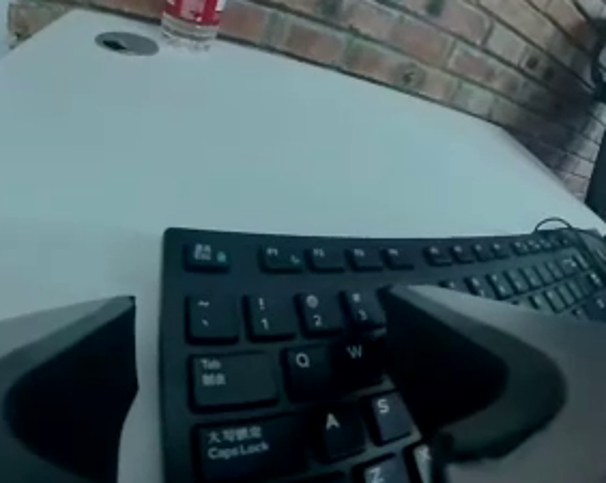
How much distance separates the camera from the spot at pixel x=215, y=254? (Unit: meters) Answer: 0.121
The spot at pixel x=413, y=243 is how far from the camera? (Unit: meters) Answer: 0.162
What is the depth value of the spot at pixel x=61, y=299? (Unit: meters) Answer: 0.102
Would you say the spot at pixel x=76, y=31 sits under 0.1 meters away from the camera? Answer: No
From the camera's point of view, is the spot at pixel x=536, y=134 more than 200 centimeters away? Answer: No
